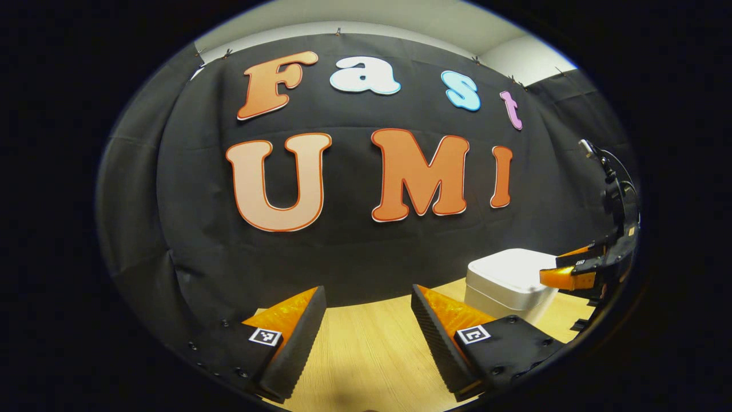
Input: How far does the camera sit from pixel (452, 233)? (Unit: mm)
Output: 554 mm
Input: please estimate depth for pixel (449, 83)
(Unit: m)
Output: 0.460 m
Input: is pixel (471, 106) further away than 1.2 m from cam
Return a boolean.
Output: false
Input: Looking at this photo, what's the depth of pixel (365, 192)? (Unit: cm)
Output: 47.5 cm
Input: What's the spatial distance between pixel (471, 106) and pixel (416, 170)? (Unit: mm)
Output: 391 mm
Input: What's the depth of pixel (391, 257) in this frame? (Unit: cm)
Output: 51.8 cm
